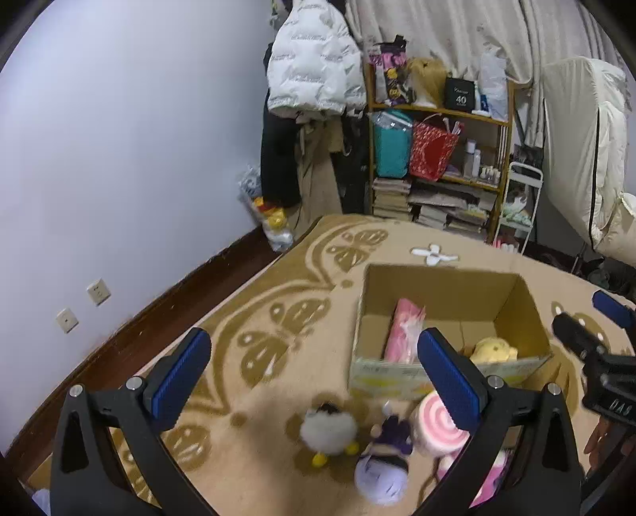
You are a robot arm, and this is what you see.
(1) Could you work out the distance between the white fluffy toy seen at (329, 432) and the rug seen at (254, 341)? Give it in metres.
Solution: 0.201 m
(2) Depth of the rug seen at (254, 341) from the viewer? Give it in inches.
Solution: 14.6 in
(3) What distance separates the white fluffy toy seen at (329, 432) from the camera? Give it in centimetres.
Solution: 20.9 cm
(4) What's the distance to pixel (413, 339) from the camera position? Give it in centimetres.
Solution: 29.5 cm
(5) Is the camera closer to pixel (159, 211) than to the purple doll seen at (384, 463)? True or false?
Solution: false
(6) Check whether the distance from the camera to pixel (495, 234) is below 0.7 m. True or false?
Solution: false
